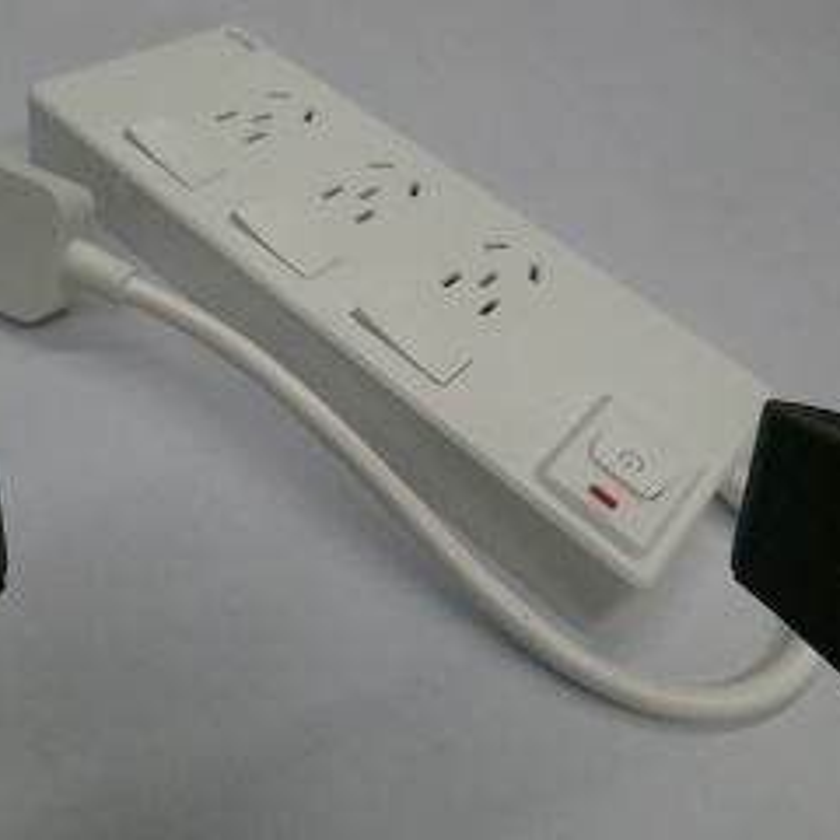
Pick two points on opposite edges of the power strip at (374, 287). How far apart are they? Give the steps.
Real size ≈ 21.1 cm
Opposite edges: (81, 72), (693, 521)
Apparent size = √((693 − 81)² + (521 − 72)²) = 759 px
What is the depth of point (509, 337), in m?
0.195
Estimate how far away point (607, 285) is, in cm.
21.6
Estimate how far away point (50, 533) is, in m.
0.163
